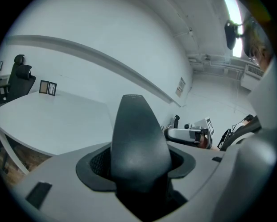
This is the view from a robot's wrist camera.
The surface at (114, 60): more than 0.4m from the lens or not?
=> Yes.
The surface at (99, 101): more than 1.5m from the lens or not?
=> No.
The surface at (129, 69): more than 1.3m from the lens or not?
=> No.
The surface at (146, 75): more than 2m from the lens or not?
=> No.
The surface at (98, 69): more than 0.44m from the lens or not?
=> Yes.
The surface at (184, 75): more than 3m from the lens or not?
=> No.
